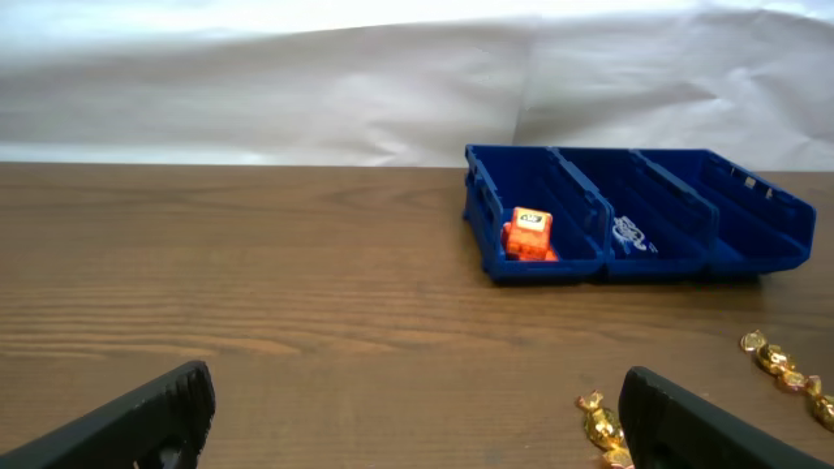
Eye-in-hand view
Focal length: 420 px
Q1. whats the distance to the blue wrapper @ (632, 246) from the gripper fingers
(1) 377 millimeters
(2) 85 millimeters
(3) 797 millimeters
(4) 179 millimeters
A1. 1

Q2. How far across, left or right, is the orange candy @ (525, 233) from the jaws?
(1) 90 millimeters right
(2) 90 millimeters left
A2. 1

Q3. What distance along the pointing axis separates the jaws from the orange candy @ (525, 233)?
(1) 145 millimeters
(2) 285 millimeters
(3) 103 millimeters
(4) 203 millimeters
A3. 2

